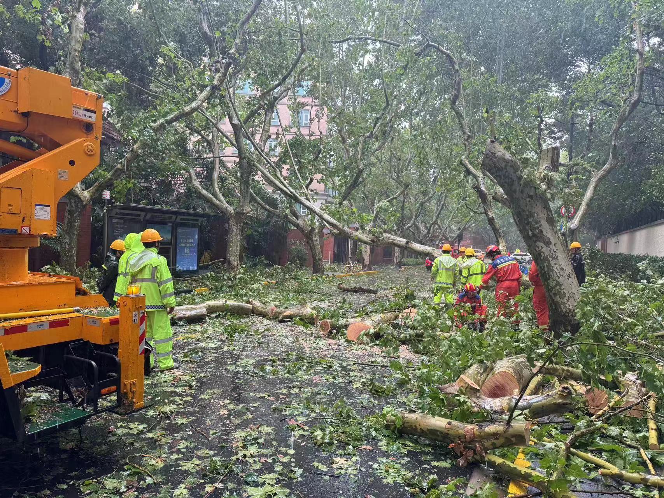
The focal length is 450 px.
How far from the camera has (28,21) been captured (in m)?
11.3

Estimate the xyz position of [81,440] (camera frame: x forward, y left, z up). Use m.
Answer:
(3.80, 2.14, -1.63)

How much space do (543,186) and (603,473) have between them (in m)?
3.95

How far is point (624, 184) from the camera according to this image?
20.0m

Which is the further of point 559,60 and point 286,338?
point 559,60

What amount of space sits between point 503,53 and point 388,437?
18.4 m

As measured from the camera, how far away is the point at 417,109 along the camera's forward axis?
20297 mm

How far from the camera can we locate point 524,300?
639 centimetres

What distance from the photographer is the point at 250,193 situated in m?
18.6

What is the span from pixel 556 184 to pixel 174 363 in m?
5.77

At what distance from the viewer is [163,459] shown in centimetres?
353

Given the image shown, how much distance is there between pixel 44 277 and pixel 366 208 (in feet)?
114

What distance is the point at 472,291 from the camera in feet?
27.3

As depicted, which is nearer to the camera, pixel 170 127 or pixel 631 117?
pixel 170 127

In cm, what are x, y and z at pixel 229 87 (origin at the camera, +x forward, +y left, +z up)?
(1409, 325, 510)

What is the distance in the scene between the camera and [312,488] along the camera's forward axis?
10.5 feet

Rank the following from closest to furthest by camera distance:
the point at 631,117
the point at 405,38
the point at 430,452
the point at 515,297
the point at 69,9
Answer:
the point at 430,452, the point at 515,297, the point at 69,9, the point at 405,38, the point at 631,117

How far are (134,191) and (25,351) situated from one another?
1330 centimetres

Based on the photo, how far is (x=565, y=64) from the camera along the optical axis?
63.6ft

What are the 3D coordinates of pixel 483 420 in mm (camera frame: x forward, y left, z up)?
(3859, -1311, -1488)

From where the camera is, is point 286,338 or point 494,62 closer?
point 286,338

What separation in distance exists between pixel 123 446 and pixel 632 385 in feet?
14.8

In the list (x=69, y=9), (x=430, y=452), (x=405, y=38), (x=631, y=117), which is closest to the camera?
(x=430, y=452)
